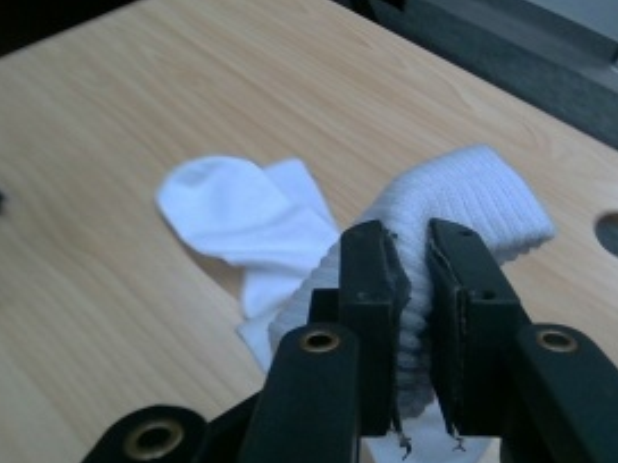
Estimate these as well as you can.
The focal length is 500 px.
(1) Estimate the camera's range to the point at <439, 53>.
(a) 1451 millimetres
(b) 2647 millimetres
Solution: a
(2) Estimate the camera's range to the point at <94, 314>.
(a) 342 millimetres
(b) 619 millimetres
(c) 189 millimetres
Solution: a
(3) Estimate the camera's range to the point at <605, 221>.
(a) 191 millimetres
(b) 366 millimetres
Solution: b
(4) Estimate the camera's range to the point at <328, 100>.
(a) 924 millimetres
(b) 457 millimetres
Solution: b
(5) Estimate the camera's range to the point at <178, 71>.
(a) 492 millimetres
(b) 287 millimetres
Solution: a
